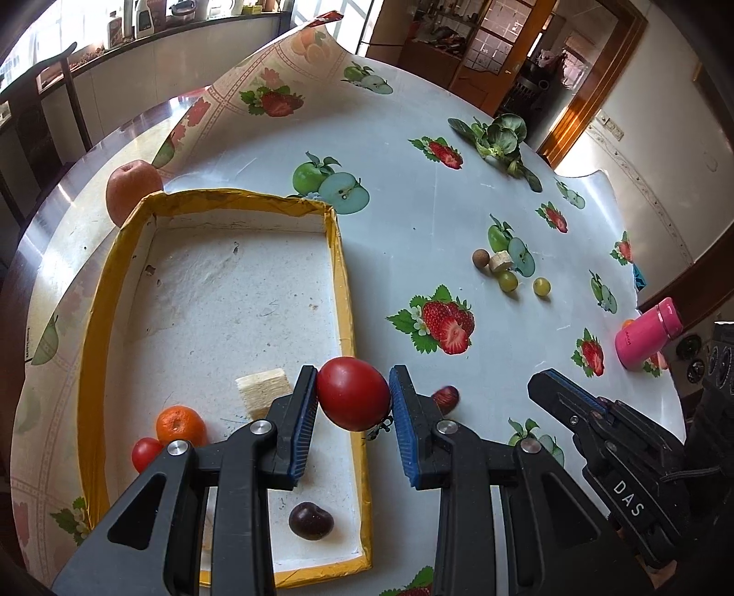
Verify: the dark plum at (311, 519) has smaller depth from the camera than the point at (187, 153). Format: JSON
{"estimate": true}
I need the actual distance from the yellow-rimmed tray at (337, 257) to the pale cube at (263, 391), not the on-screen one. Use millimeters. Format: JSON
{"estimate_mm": 120}
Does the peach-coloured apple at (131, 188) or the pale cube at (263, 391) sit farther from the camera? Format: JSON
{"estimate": "peach-coloured apple"}
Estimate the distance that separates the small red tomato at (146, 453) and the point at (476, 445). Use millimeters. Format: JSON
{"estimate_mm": 186}
